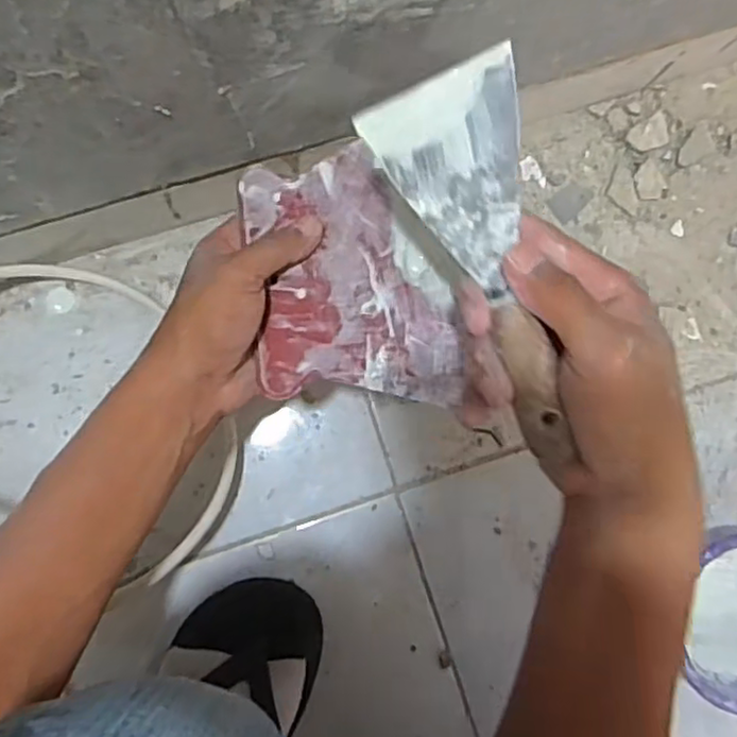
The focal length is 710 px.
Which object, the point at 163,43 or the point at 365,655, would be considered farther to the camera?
the point at 365,655

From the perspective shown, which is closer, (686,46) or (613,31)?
(613,31)

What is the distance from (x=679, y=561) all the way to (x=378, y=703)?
33.1cm

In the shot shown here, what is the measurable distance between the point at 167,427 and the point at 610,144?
1.431 ft

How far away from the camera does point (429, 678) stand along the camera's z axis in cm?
55.1

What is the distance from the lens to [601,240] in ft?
1.940

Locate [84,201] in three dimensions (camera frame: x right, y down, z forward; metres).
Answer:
(-0.184, -0.108, 0.459)

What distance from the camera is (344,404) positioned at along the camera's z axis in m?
0.569

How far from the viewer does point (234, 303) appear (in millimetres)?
371

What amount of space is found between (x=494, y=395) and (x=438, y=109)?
0.125 m

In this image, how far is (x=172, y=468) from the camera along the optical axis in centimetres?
38.5

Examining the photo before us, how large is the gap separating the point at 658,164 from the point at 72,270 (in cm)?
48.7

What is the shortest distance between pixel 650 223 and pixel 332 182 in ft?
1.032

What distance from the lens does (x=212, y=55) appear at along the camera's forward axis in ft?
1.139

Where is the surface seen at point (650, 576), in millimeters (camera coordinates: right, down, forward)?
(120, 89, 303)

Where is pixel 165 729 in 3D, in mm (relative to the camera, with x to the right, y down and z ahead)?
(-50, 88, 173)

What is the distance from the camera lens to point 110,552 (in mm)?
367

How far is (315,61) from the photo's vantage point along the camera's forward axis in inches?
14.99

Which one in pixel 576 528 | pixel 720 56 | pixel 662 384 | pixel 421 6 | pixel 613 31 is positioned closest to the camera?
pixel 662 384

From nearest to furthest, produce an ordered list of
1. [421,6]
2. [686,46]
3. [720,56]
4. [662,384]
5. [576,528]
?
[662,384] < [576,528] < [421,6] < [686,46] < [720,56]

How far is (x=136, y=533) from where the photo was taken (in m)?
0.376

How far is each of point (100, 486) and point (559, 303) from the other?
0.242 metres
